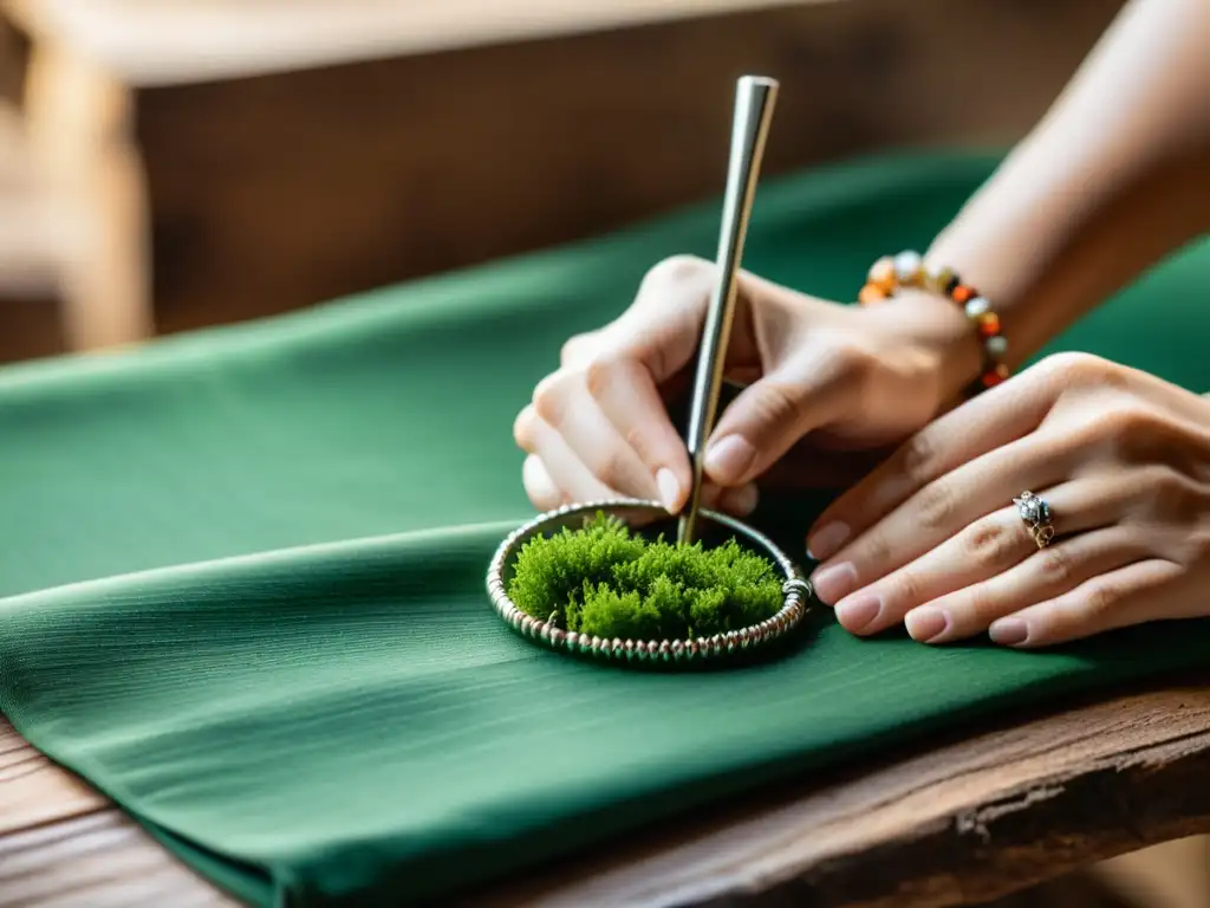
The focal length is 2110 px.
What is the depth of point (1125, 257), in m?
0.743
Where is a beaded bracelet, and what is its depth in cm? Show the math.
Pixel: (945, 287)
Edge pixels: (879, 258), (1007, 349)
Apparent size = √((1007 − 879)² + (349 − 258)²) = 157 px
Physical size ≈ 5.2 cm
Depth = focal length × physical size ÷ apparent size = 2110 × 5.2 ÷ 157 = 69.9 cm
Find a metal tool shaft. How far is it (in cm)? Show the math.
Pixel: (728, 272)
Edge pixels: (682, 542), (758, 77)
Apparent size = √((758 − 682)² + (542 − 77)²) = 471 px
Physical size ≈ 13.0 cm
Depth = focal length × physical size ÷ apparent size = 2110 × 13.0 ÷ 471 = 58.2 cm
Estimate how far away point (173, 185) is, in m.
0.993
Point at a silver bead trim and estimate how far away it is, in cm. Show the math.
Pixel: (645, 649)
Edge pixels: (488, 578), (805, 613)
Apparent size = √((805 − 488)² + (613 − 578)²) = 319 px
Physical size ≈ 8.6 cm
Depth = focal length × physical size ÷ apparent size = 2110 × 8.6 ÷ 319 = 56.9 cm
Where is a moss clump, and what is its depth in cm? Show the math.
Pixel: (642, 584)
Edge pixels: (513, 574), (779, 594)
Apparent size = √((779 − 513)² + (594 − 574)²) = 267 px
Physical size ≈ 7.2 cm
Depth = focal length × physical size ÷ apparent size = 2110 × 7.2 ÷ 267 = 56.9 cm
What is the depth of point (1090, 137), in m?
0.725
